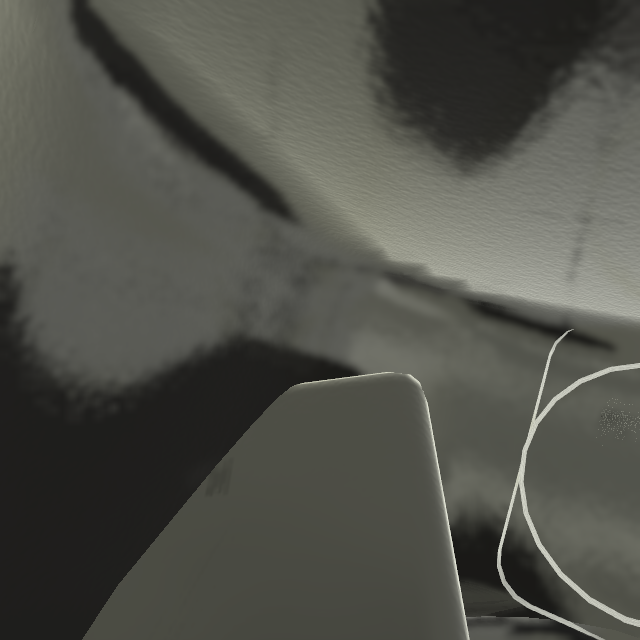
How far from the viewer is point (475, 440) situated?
63mm

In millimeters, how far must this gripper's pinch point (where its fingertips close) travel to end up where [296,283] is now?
103

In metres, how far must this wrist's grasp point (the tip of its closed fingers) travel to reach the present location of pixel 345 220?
0.11

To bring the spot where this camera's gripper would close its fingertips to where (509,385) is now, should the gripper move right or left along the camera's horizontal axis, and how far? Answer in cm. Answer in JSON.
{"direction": "right", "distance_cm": 1.6}

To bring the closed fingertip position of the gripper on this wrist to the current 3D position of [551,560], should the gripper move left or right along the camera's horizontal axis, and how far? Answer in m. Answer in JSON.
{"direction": "right", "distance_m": 0.018}

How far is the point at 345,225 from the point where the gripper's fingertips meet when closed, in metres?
0.10

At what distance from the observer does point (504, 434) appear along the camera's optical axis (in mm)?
62

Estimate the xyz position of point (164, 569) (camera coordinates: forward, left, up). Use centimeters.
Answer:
(4.4, 1.2, -1.9)

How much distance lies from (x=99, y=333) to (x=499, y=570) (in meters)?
0.05

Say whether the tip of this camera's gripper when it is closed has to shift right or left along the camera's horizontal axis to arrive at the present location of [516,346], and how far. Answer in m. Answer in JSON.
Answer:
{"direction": "right", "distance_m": 0.017}

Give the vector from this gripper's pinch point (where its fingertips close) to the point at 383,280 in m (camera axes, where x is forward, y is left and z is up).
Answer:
(-0.095, -0.002, -0.011)

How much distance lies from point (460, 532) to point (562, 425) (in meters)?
0.02

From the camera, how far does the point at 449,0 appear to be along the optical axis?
0.02 metres

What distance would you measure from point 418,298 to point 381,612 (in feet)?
0.11

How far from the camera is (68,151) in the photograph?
0.03m

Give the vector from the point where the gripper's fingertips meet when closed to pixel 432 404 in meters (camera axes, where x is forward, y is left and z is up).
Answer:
(-0.094, -0.008, -0.024)

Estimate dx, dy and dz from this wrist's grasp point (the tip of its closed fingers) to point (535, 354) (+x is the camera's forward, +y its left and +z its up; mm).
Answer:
(-95, -19, -19)
